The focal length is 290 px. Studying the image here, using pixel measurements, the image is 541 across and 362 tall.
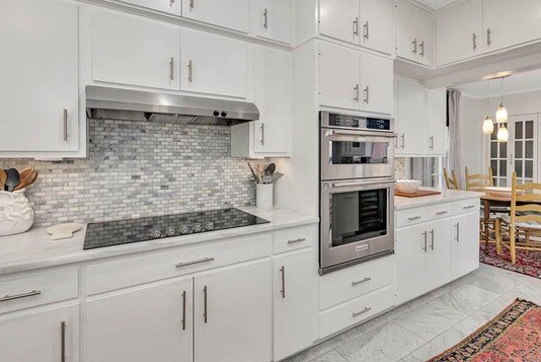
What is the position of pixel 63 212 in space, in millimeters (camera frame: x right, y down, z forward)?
(-1300, 195, 1935)

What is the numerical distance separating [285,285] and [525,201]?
383cm

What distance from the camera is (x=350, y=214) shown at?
2268 mm

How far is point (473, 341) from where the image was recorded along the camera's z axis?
7.24 feet

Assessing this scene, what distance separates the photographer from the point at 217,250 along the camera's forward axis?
5.64 feet

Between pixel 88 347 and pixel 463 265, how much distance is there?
136 inches

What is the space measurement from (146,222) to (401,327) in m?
2.19

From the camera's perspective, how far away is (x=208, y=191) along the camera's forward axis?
2403mm

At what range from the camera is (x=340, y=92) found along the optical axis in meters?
2.20

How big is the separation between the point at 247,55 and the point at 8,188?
5.46 ft

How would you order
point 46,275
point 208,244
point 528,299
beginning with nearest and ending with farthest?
point 46,275 → point 208,244 → point 528,299

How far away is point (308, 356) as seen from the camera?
2.11m

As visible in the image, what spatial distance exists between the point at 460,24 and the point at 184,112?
2.78m

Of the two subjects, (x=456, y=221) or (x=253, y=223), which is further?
(x=456, y=221)

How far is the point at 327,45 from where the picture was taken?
2.13m

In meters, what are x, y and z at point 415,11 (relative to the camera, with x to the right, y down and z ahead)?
(1.42, -1.65, 2.72)

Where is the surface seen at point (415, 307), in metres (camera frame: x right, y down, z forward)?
(1.38, 1.19, 2.72)

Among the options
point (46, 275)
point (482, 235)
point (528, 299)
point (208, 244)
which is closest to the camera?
point (46, 275)

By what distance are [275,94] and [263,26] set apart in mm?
497

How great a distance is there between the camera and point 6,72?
1545 millimetres

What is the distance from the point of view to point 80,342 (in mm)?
1428

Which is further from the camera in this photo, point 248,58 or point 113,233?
point 248,58

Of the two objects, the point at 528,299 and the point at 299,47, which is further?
the point at 528,299
